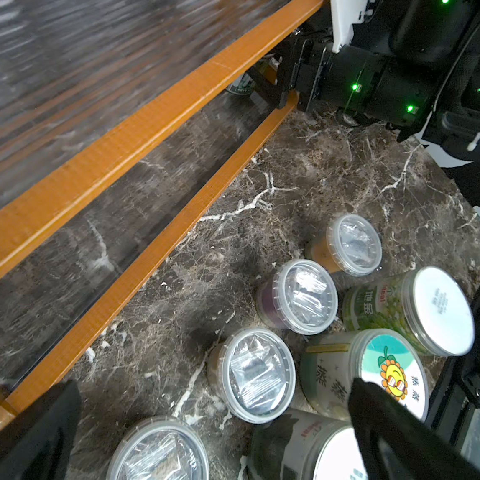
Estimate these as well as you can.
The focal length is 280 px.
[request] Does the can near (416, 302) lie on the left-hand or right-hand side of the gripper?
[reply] Right
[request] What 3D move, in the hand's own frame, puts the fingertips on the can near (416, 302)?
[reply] Right: 7.9 in, down: 3.7 in and forward: 6.3 in
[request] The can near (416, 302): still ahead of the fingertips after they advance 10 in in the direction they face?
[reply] Nope
